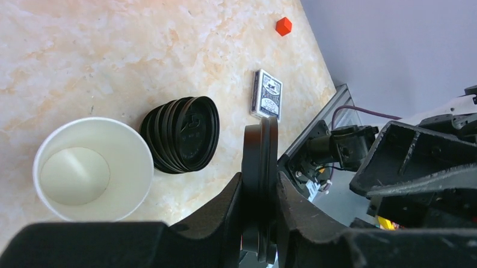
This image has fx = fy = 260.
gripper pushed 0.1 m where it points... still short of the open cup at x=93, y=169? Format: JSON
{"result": false}

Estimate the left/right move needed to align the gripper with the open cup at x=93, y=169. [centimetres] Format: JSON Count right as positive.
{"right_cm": -18.5}

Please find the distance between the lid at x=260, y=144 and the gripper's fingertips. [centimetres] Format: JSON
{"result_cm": 2.8}

